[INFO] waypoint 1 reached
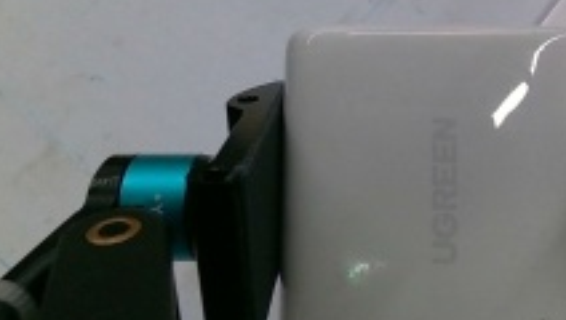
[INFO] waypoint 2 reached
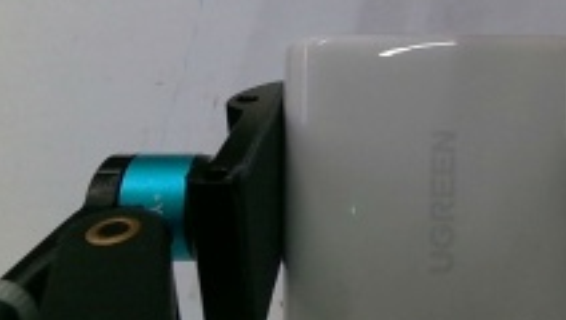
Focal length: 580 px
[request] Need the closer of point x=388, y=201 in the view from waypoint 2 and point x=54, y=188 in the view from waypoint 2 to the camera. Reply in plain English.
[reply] Point x=388, y=201 in the view from waypoint 2.
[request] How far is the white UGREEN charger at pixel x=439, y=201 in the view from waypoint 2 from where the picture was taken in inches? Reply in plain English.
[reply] About 3.0 in.
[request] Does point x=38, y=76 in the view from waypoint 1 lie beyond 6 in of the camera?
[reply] Yes.
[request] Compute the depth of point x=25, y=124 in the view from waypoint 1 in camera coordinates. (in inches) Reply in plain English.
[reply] Depth: 12.2 in.
